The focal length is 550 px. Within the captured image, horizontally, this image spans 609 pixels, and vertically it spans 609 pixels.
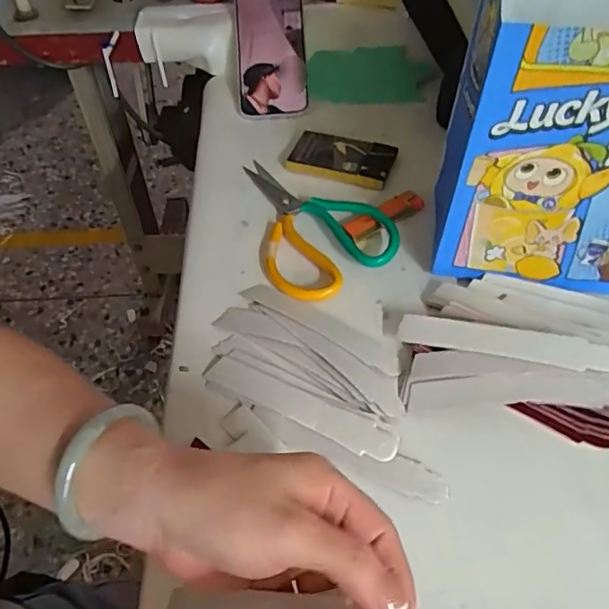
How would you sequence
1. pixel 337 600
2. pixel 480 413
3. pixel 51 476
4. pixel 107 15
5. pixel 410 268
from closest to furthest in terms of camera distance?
pixel 337 600 → pixel 51 476 → pixel 480 413 → pixel 410 268 → pixel 107 15

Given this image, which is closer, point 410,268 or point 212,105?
point 410,268

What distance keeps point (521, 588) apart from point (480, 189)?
25.1cm

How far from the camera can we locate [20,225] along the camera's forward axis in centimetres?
160.2

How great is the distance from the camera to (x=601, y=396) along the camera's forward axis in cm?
36.4

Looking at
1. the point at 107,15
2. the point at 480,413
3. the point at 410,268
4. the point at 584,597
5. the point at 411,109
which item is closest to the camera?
the point at 584,597

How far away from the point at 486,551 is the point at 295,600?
140 millimetres

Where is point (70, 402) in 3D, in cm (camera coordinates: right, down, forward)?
(-13.2, 5.5, 30.1)

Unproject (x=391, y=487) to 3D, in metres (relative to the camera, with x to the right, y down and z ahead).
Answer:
(0.055, 0.117, 0.356)

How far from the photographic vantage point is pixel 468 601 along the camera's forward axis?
31.9 cm

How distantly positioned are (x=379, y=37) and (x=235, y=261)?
1.102 feet

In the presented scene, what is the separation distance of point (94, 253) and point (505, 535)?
138.2 cm

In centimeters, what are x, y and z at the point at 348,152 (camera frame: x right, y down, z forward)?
(4.3, -15.2, 54.5)

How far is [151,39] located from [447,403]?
1.797 ft

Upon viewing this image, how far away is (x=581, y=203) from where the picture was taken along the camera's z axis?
1.254ft

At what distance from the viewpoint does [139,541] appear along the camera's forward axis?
0.853 feet

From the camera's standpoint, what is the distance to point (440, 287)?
44.3cm

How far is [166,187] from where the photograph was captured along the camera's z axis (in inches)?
63.73

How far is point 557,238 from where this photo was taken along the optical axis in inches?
16.03

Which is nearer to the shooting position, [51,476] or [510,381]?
[51,476]

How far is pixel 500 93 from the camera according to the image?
32.2 centimetres

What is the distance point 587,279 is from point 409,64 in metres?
0.326

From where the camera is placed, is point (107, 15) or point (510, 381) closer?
point (510, 381)
